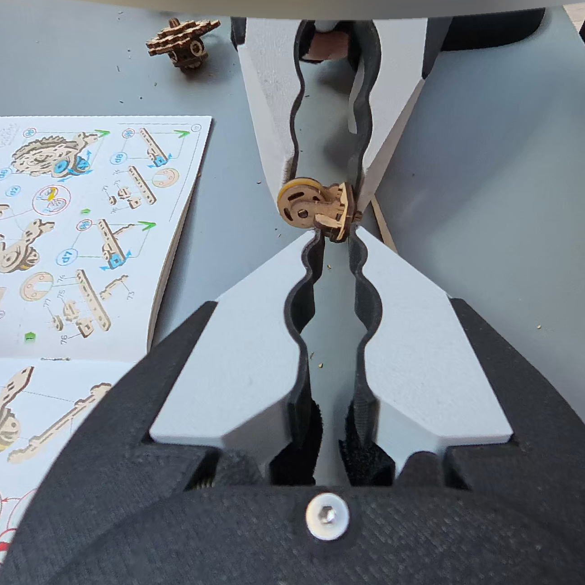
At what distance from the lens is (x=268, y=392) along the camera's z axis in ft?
0.24

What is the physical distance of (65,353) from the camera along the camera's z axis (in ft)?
0.60

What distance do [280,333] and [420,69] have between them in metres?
0.12

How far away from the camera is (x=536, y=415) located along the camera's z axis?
0.06m

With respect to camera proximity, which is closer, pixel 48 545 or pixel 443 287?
pixel 48 545

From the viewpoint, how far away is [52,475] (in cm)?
6.8

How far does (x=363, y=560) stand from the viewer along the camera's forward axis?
0.05m

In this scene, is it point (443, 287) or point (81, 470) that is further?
point (443, 287)

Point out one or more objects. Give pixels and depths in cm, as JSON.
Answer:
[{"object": "small wooden assembly", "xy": [318, 210], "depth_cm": 13.9}, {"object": "grey table", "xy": [516, 252], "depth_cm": 16.9}, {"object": "open instruction booklet", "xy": [46, 228], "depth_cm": 20.9}]

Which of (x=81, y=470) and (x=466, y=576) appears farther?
(x=81, y=470)

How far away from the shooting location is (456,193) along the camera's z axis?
0.19 meters

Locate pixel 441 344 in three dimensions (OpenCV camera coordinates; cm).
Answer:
(3.4, 1.1, 7.9)

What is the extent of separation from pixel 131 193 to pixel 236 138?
2.69 inches

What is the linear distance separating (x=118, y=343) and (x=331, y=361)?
0.10 meters

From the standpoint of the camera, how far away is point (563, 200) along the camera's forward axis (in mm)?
175

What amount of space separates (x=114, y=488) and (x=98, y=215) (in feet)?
0.58

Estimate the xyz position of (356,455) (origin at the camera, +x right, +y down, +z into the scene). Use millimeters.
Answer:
(27, 63, 147)

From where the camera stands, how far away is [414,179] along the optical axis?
193mm
